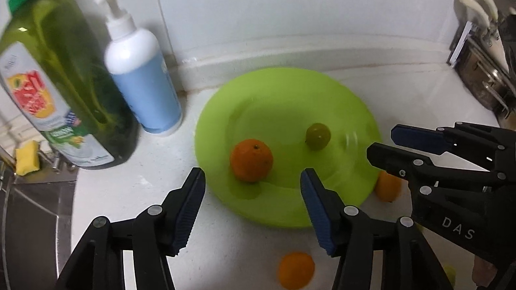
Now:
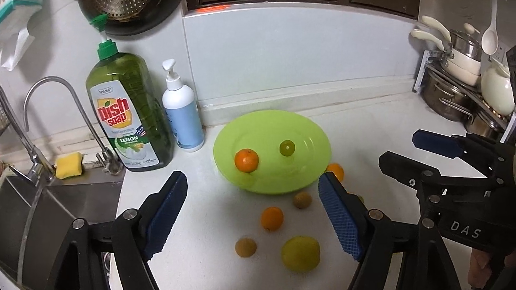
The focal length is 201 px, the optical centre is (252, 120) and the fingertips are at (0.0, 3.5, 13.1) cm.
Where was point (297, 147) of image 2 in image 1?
[334, 135]
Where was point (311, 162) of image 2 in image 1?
[357, 164]
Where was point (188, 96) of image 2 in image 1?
[147, 48]
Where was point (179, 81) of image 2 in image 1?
[127, 24]
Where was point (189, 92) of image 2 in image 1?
[148, 41]
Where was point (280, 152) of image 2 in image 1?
[307, 142]
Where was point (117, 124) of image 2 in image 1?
[38, 112]
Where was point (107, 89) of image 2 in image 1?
[12, 61]
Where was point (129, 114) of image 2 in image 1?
[48, 96]
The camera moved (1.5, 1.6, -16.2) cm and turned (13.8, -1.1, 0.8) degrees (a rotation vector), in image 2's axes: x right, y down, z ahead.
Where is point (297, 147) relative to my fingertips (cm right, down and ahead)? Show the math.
Same point in image 1: (334, 135)
Lens distortion: small
With the camera's turn undone = (334, 135) rotated by (-13.8, 1.1, -0.8) degrees = (343, 185)
Disparity in x = 343 - 297 = 46 px
Pixels from centre = 343 - 252 = 91 px
Depth = (focal length · move right - pixels from centre · move ahead) / disparity = (201 · 1.5 - 91 · (-16.2)) / 46 = (301.5 - (-1474.2)) / 46 = 1775.7 / 46 = 38.6 cm
Right of the camera ≈ 8.9 cm
Down from the camera ≈ 5.3 cm
Offset = (right, down, depth) - fingertips = (8.9, 5.3, 38.6) - (0.0, 3.5, 13.1) = (8.9, 1.8, 25.5) cm
Would the fingertips close on that exact spot? no
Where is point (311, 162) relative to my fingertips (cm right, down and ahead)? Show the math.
Same point in image 1: (357, 164)
Lens distortion: too large to triangulate
Estimated depth ≈ 34.1 cm
Right of the camera ≈ 10.5 cm
Down from the camera ≈ 7.4 cm
Offset = (right, down, depth) - fingertips = (10.5, 7.4, 34.1) - (0.0, 3.5, 13.1) = (10.5, 3.9, 21.0) cm
Would the fingertips close on that exact spot? no
